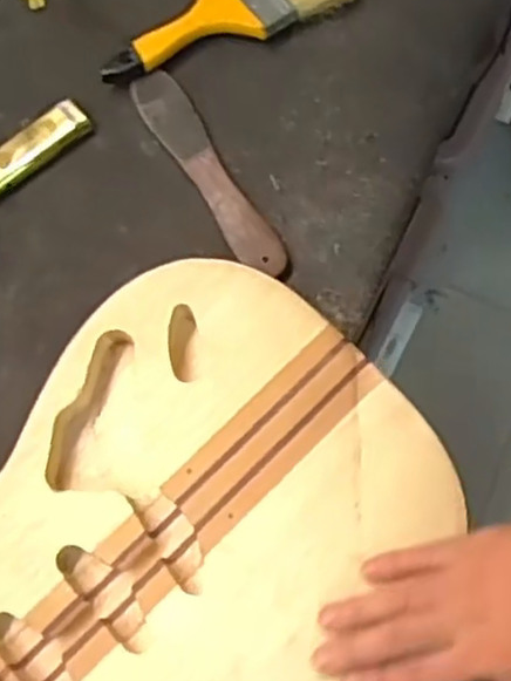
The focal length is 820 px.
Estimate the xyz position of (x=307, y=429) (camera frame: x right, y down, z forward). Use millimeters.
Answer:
(37, 63, 585)

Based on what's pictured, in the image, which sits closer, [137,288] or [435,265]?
[137,288]

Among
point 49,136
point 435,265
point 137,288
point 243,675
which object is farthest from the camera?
point 435,265

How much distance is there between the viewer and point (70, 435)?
0.615 metres

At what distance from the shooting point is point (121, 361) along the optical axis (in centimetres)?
62.4

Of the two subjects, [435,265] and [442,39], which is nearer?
[442,39]

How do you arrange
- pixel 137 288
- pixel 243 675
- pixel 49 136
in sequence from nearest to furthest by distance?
pixel 243 675 < pixel 137 288 < pixel 49 136

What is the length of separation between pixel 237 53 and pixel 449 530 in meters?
0.434

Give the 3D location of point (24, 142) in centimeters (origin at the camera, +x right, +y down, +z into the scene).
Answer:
(-19.1, -16.5, 68.7)

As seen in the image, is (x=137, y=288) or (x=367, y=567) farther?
(x=137, y=288)

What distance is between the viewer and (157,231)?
2.206ft

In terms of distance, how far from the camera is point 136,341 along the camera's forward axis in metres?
0.621

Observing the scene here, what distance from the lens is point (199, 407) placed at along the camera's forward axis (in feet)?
1.996

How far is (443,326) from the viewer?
1447mm

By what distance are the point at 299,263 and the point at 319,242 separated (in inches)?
0.95

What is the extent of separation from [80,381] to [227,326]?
11.5 centimetres

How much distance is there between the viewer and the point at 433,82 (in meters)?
0.697

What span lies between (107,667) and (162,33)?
498mm

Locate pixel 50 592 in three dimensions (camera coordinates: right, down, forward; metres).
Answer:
(-0.135, 0.167, 0.566)

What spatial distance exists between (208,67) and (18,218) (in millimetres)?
207

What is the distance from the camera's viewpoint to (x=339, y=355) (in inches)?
23.22

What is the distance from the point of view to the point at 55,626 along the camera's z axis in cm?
56.3

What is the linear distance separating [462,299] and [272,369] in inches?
35.59
